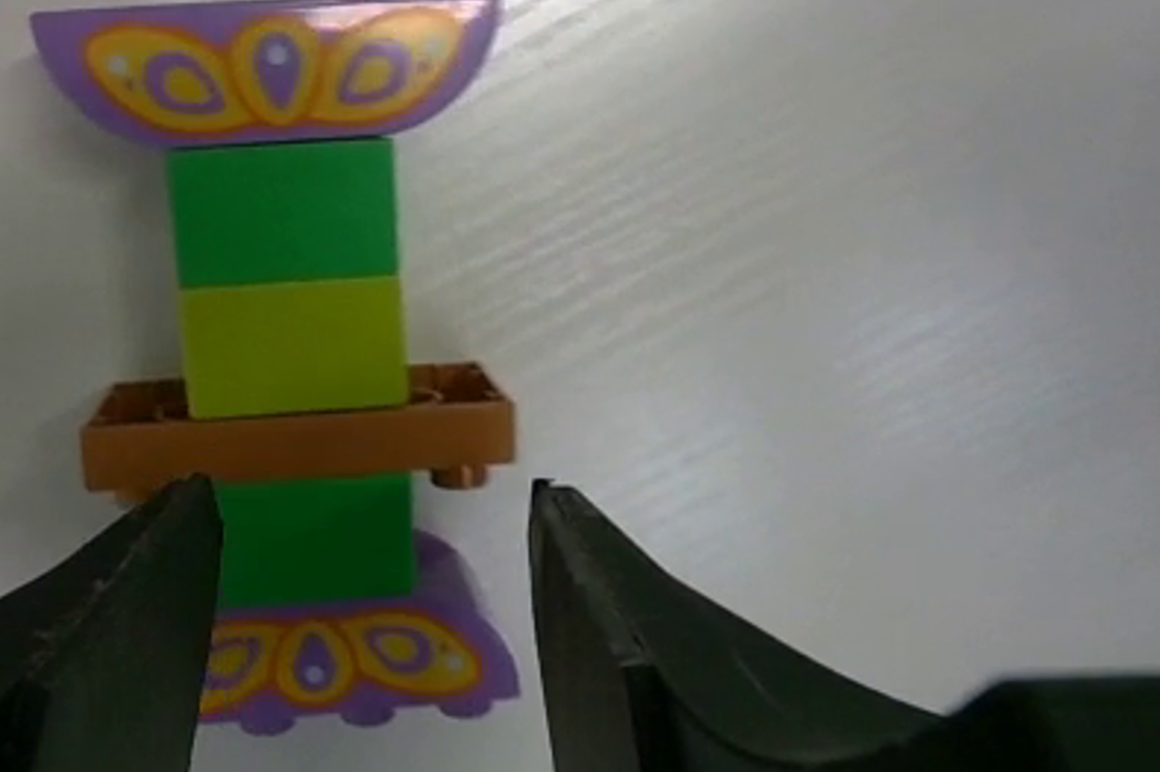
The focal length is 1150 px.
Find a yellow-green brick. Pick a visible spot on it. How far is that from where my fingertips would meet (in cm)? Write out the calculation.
Where the fingertips would meet: pixel (370, 506), depth ≈ 14.9 cm
Yellow-green brick: pixel (271, 347), depth ≈ 16.4 cm
Forward = object depth - fingertip depth = 16.4 - 14.9 = 1.5 cm
Right of the fingertips ≈ -1.5 cm
Down from the fingertips ≈ -2.1 cm
Distance = √(forward² + right² + down²) = √(1.5² + (-1.5)² + (-2.1)²) = 3.0 cm
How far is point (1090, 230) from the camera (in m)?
0.21
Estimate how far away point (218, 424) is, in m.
0.17
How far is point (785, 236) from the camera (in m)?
0.20
